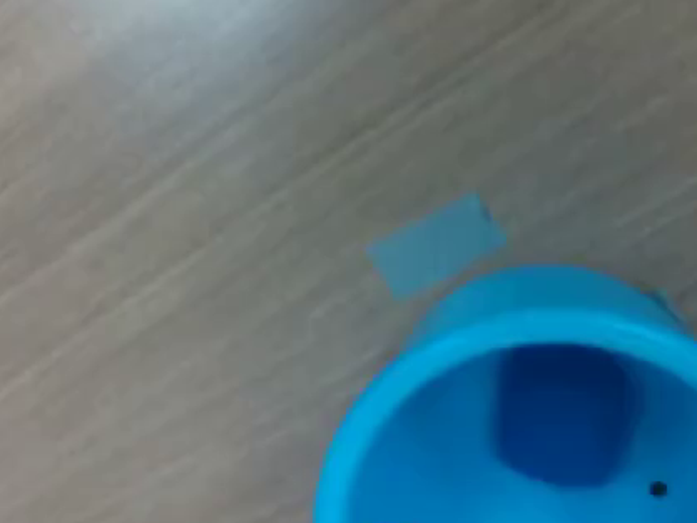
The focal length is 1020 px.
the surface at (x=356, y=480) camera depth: 217 mm
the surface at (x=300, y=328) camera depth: 280 mm
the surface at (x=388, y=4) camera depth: 256 mm
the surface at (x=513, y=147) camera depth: 260 mm
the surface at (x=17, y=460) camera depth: 302 mm
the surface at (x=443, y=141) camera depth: 262 mm
